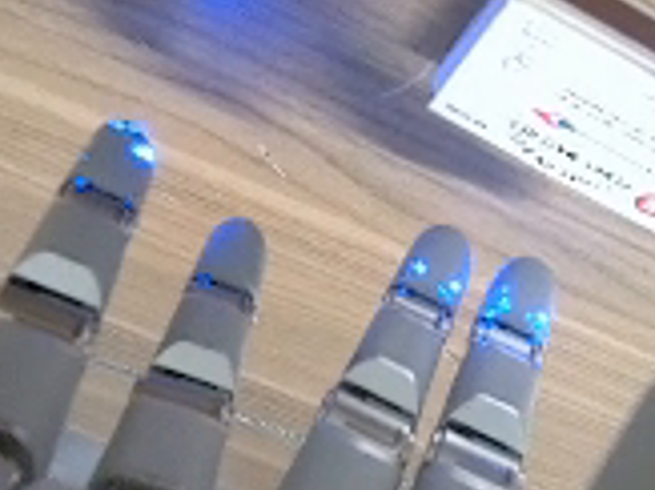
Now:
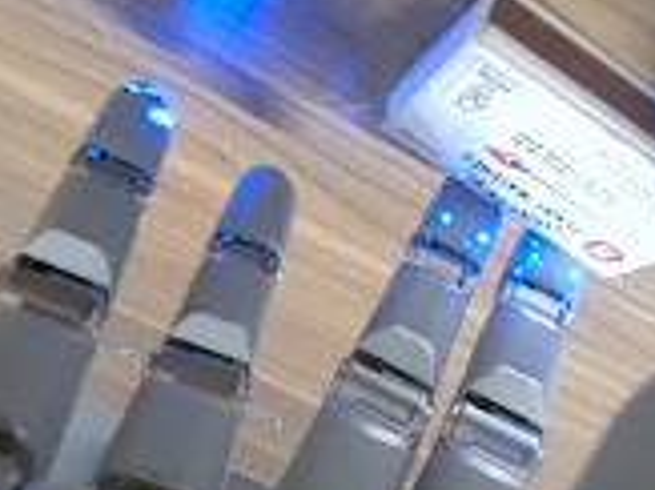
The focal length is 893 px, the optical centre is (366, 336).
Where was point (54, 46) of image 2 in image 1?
[89, 61]
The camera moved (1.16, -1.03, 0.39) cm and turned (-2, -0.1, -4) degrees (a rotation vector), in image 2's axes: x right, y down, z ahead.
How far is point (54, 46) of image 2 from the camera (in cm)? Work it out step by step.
Match in image 1: (89, 61)
Lens distortion: small, but non-square pixels can throw off triangulation
Estimated depth ≈ 20.8 cm
